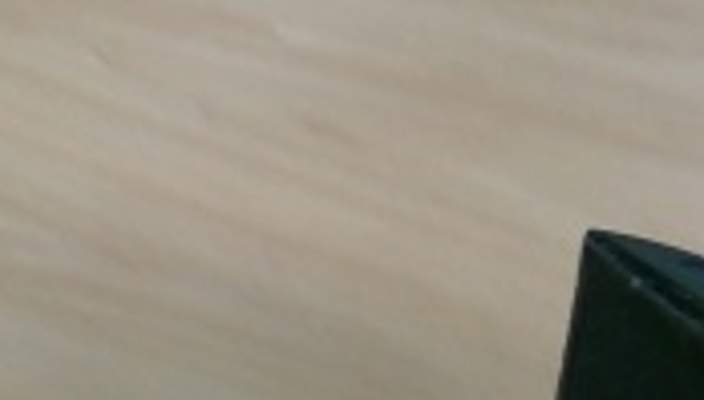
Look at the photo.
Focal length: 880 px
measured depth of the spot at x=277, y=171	11.9 in
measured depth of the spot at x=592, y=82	14.3 in
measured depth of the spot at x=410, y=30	15.0 in
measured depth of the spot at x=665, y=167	12.9 in
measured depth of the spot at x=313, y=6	15.4 in
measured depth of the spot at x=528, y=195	12.1 in
